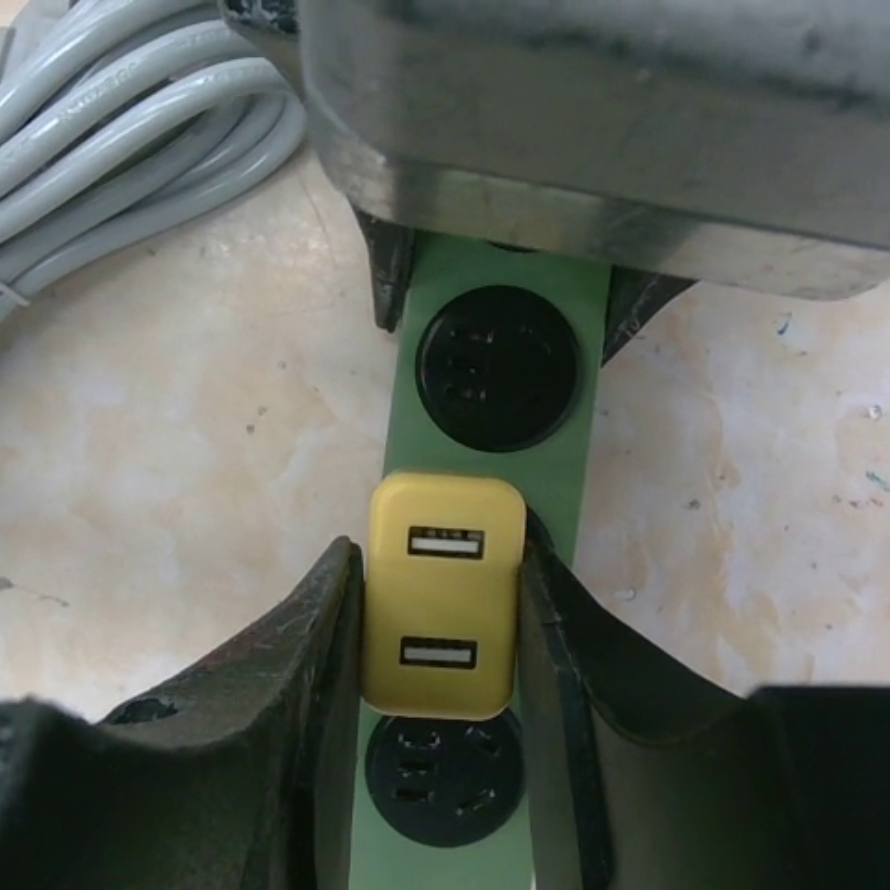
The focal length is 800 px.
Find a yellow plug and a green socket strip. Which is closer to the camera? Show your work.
Yellow plug: at (445, 527), depth ≈ 13.1 cm
Green socket strip: at (462, 264), depth ≈ 17.6 cm
Comparison: 13.1 < 17.6
Closer: yellow plug
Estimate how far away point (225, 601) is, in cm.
20.8
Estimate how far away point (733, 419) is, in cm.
21.6
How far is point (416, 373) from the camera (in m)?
0.18
